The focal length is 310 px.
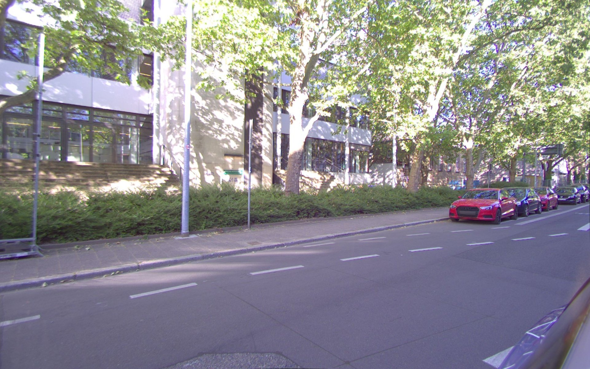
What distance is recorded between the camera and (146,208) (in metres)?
8.09

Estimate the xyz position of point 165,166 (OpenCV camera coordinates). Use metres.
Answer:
(-6.74, -0.75, 16.36)

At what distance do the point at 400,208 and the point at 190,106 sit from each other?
11.2 metres

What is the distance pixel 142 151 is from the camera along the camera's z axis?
21430 mm

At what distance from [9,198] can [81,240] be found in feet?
6.09

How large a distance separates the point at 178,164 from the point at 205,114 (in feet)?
10.0

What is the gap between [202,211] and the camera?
9.08m

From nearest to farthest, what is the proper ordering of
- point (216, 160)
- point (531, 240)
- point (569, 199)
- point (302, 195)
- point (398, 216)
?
point (531, 240)
point (302, 195)
point (398, 216)
point (216, 160)
point (569, 199)

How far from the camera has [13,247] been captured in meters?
5.55

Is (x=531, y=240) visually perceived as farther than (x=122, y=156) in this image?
No

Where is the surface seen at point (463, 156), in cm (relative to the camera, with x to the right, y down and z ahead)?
(2722, -375, 4813)

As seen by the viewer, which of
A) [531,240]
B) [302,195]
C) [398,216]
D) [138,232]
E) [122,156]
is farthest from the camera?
[122,156]

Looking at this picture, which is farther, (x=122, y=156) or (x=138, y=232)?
(x=122, y=156)

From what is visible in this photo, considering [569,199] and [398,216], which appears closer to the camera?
[398,216]

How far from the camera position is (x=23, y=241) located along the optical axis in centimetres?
569

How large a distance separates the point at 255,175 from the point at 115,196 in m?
11.3

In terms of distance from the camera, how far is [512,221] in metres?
12.3

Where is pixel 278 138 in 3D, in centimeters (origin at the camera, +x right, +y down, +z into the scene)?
(-85, -287, 2145)

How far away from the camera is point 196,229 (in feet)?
27.7

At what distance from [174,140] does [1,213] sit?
10953mm

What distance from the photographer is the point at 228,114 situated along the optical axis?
703 inches

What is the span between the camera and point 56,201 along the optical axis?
7.26m

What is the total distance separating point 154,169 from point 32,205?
30.0 feet
